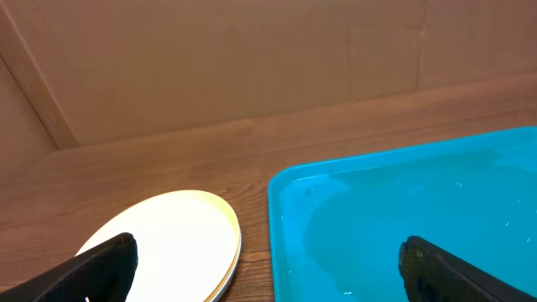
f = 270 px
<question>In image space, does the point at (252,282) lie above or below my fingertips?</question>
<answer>below</answer>
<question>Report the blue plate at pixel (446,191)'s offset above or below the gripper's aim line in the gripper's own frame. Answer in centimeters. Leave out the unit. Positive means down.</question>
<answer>11.1</answer>
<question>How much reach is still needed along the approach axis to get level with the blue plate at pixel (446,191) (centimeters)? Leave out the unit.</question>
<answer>19.7</answer>
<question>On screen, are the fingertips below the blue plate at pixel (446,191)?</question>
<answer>yes</answer>
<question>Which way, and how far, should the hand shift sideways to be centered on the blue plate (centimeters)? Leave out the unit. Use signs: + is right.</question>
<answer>21.0</answer>
